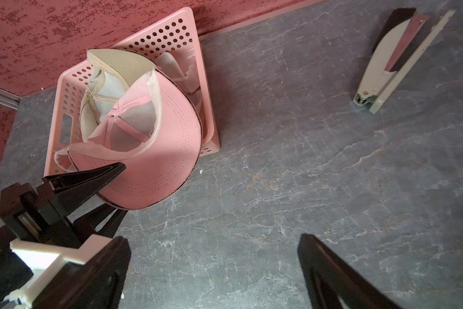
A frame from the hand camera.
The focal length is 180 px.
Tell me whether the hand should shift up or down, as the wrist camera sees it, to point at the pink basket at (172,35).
Up.

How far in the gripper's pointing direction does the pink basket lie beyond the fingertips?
Roughly 14.5 inches.

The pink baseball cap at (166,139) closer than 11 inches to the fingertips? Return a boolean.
True

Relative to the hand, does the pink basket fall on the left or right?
Left.

